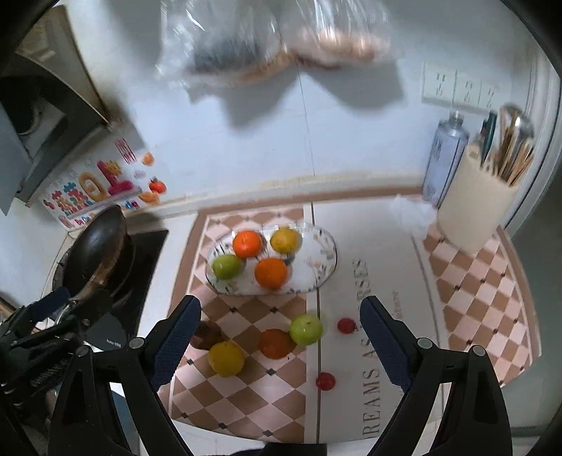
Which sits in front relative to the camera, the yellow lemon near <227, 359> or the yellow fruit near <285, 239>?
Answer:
the yellow lemon
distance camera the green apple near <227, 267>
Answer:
415 mm
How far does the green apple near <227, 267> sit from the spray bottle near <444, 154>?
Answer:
521 mm
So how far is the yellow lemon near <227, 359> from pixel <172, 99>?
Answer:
508 mm
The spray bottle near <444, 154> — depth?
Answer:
343 mm
